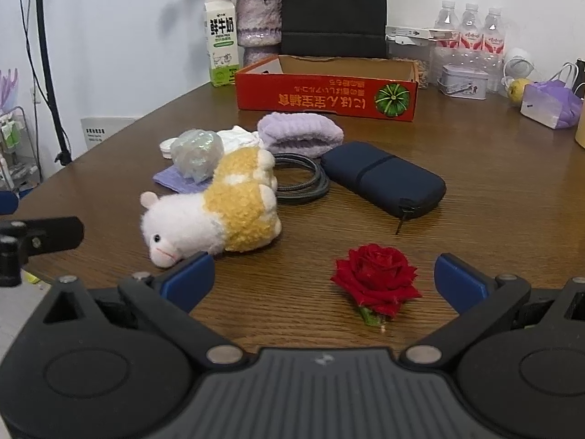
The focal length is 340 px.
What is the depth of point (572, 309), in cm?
6.7
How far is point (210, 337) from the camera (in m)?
0.061
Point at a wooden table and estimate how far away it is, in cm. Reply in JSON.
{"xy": [530, 193], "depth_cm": 35.4}
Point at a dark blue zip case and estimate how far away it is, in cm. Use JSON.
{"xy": [384, 179], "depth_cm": 33.1}
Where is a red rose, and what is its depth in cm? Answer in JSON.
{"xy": [377, 277], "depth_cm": 21.1}
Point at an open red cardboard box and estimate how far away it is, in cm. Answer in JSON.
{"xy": [327, 97], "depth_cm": 57.2}
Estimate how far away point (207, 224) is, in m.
0.244
